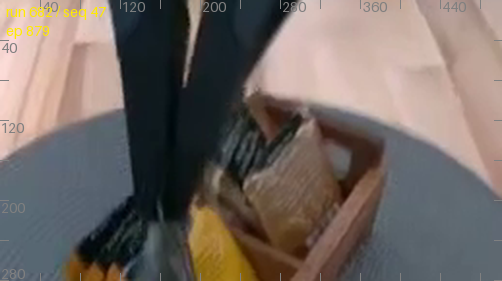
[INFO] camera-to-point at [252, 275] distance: 0.287 meters
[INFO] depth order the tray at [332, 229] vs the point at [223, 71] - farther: The tray at [332, 229]
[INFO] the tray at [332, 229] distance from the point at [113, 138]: 0.178 meters
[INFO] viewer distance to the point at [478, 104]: 0.455 meters
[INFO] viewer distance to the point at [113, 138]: 0.412 meters
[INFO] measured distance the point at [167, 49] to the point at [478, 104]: 0.367 meters
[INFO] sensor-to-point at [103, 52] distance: 0.490 meters
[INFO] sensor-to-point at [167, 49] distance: 0.128 meters
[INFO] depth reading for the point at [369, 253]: 0.349 meters
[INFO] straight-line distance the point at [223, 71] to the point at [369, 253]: 0.244 meters
